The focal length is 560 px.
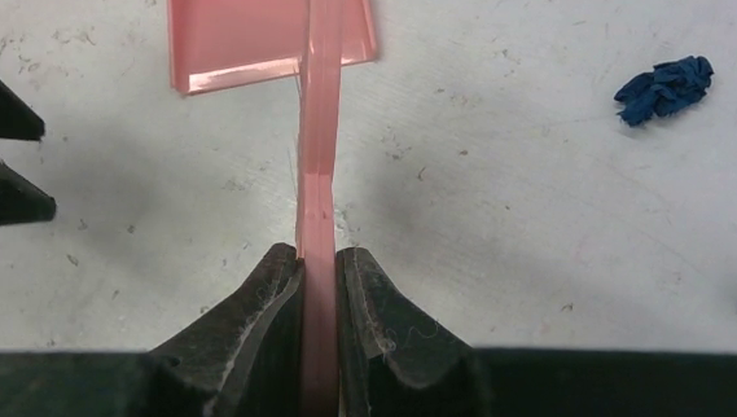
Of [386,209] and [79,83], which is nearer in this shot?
[386,209]

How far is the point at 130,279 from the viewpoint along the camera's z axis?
0.353m

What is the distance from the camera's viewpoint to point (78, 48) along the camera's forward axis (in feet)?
1.361

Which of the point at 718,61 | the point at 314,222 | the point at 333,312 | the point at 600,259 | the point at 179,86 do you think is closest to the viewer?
the point at 333,312

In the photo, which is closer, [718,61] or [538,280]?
[538,280]

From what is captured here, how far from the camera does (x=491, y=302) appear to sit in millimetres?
320

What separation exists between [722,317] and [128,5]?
443 millimetres

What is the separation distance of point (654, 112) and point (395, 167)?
0.496 feet

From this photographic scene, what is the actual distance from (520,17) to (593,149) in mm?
102

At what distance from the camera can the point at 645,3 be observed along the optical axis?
361mm

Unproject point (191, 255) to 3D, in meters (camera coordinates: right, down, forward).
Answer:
(-0.113, 0.030, 0.352)

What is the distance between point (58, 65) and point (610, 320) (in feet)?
1.370

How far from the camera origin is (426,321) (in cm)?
9.3

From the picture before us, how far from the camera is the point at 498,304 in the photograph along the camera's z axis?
31.9cm

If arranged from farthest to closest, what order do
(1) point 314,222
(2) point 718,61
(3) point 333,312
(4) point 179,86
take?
(4) point 179,86
(2) point 718,61
(1) point 314,222
(3) point 333,312

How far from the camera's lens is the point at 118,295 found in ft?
1.150

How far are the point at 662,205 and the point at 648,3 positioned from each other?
13.4 cm

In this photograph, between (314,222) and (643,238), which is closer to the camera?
(314,222)

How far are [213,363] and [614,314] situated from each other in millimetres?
283

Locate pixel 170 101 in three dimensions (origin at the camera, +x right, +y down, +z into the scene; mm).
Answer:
(-141, -76, 388)

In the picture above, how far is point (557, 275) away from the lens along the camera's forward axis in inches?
12.57

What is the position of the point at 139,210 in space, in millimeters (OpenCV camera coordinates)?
(-154, 1, 367)

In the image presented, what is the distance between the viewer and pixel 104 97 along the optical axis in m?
0.398
